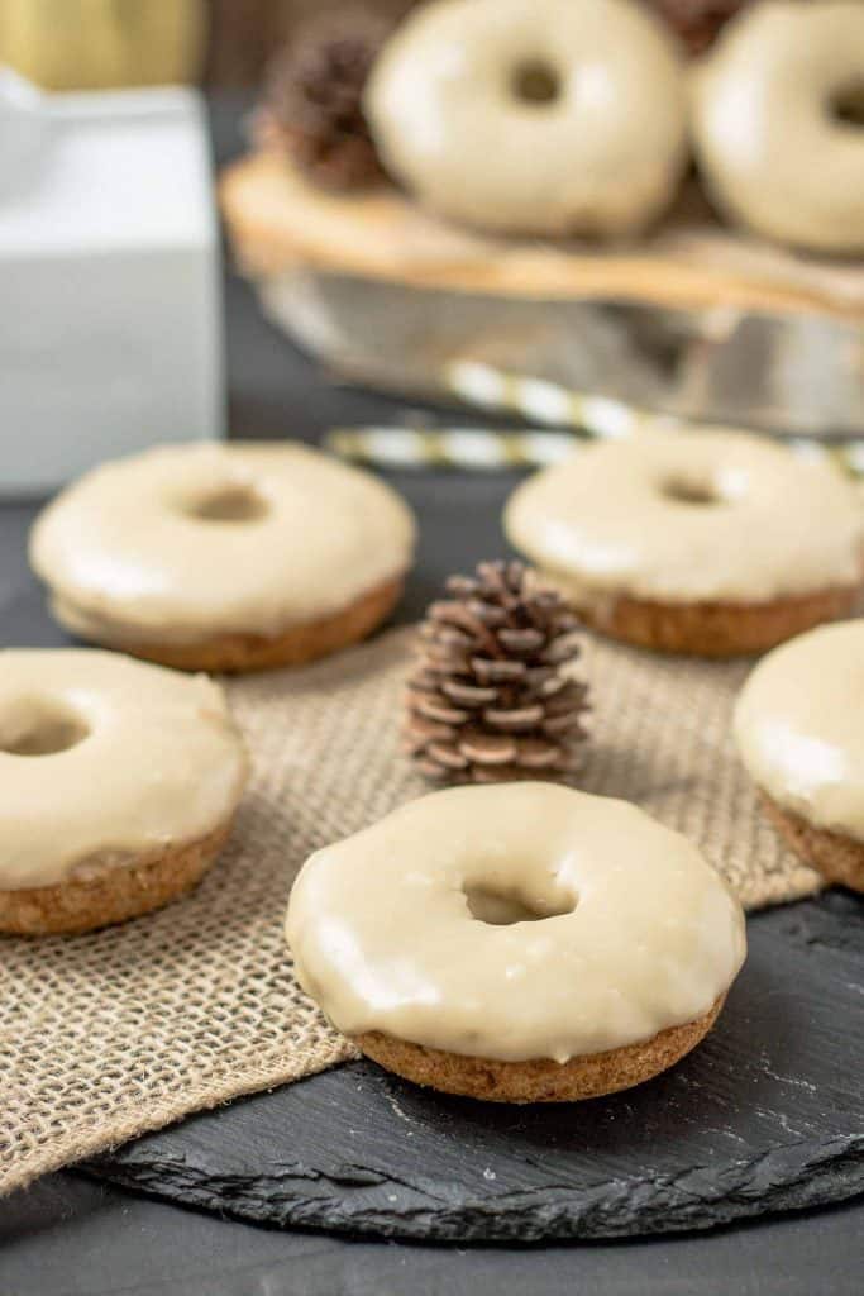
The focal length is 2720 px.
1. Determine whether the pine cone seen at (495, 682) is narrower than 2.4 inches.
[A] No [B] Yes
B
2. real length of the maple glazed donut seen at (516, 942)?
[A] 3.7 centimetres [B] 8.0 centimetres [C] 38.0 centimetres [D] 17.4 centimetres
B
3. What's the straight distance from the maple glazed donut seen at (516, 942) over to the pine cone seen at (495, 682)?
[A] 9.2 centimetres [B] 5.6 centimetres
A
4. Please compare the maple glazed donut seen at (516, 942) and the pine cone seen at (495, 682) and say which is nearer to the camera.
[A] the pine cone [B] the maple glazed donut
B
